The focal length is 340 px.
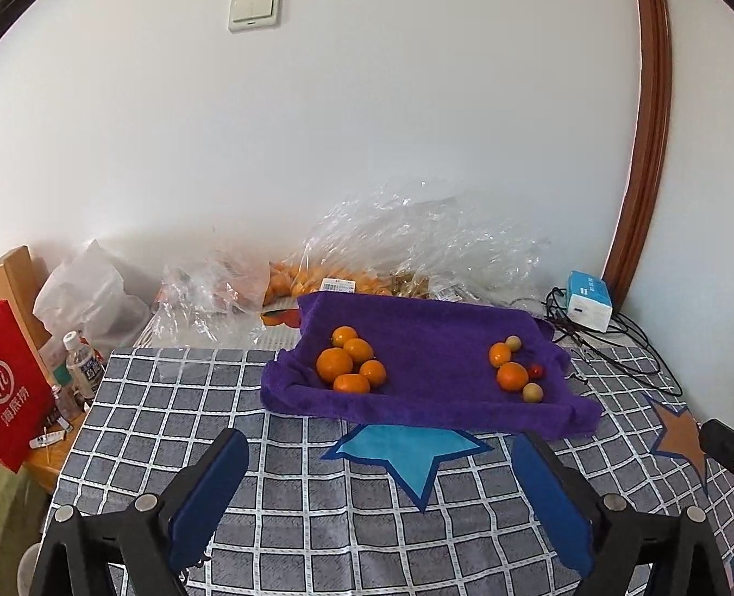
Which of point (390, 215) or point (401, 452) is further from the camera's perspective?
point (390, 215)

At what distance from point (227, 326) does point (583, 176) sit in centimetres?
71.9

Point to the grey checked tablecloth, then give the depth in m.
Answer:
(299, 510), 0.246 m

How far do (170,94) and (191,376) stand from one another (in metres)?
0.501

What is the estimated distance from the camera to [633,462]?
0.861ft

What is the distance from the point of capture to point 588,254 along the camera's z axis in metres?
0.646

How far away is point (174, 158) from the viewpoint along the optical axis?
1.670 feet

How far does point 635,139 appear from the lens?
506 millimetres

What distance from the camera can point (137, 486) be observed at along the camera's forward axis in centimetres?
23.3

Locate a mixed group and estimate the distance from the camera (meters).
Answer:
[516, 369], 0.376 meters

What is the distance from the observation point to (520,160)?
1.814 feet

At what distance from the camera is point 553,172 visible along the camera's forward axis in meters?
0.563

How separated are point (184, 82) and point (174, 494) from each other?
646mm

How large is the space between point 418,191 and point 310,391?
407 mm

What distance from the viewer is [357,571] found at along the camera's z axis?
19.5cm

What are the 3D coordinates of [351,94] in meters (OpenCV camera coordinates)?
(-0.029, -0.347, 0.492)

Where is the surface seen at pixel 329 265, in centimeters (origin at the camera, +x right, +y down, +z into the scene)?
(-6.3, -5.6, 56.0)

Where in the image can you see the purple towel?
(429, 342)

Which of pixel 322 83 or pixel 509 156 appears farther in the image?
pixel 509 156

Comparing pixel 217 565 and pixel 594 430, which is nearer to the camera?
pixel 217 565
